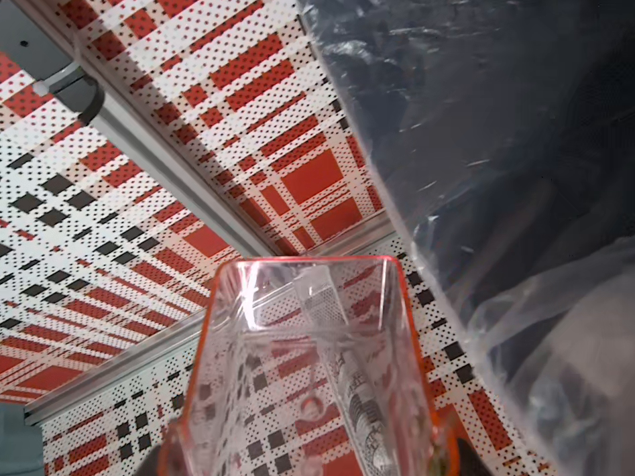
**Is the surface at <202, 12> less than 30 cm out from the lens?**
no

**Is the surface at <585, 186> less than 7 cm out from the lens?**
no

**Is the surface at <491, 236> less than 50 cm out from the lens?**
yes

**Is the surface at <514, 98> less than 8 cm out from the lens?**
no

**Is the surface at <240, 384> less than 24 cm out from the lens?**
yes

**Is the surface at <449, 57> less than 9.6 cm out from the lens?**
no

